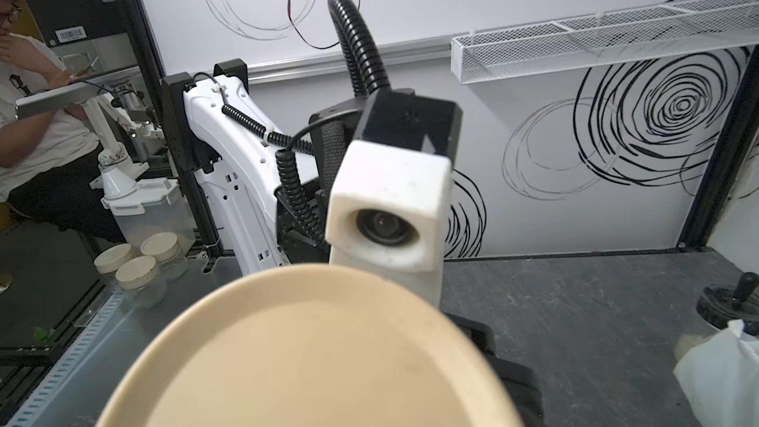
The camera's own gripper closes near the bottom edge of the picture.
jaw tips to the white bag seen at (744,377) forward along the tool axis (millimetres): 95
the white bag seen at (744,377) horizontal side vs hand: right
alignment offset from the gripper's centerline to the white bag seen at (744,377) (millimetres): 251 to the right / 89 down
